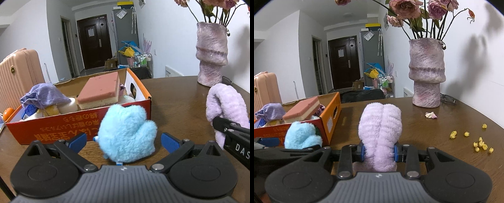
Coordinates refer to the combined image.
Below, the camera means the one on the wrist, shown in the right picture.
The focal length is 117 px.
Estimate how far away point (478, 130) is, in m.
0.23
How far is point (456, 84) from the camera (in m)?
0.45
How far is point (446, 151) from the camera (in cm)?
19.4
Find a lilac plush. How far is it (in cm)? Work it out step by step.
Pixel: (380, 129)
Edge pixels: (358, 135), (397, 141)
Apparent span = sqrt((397 - 358)^2 + (141 - 135)^2) = 39 px
Physical span: about 4.2 cm
Distance = focal length * physical span / apparent span = 117 * 4.2 / 39 = 12.6 cm
